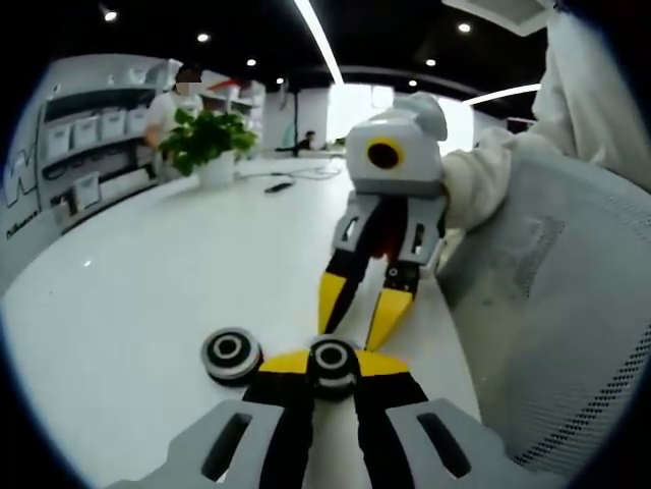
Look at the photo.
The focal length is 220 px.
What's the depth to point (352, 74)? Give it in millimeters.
Maybe 3866 millimeters.

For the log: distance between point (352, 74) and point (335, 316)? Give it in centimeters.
Estimated: 562.3 centimeters.

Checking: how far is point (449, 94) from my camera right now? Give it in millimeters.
It's about 3656 millimeters away.

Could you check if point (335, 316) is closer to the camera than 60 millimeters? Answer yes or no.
No

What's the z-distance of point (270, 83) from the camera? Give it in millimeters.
Around 3863 millimeters.

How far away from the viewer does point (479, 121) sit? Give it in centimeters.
Somewhere near 385.9 centimeters.

